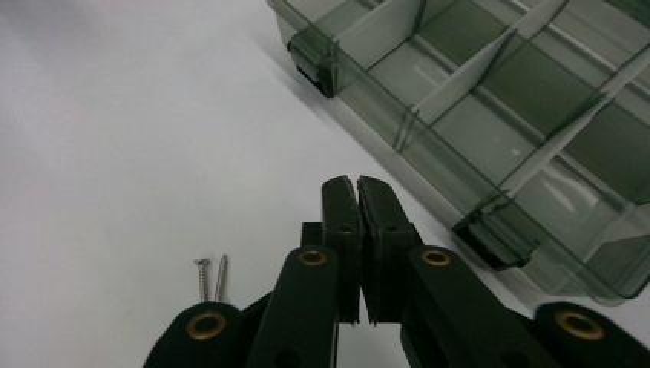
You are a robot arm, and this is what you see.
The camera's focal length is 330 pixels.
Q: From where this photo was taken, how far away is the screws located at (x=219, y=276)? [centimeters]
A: approximately 15.4 cm
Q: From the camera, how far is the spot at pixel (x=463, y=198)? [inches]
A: approximately 5.7 in
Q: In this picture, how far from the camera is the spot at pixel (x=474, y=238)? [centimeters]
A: approximately 14.3 cm
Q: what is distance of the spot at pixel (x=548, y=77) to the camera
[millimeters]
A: approximately 146 mm
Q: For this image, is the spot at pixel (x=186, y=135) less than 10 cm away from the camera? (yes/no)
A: no
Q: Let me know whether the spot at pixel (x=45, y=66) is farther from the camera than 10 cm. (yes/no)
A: yes
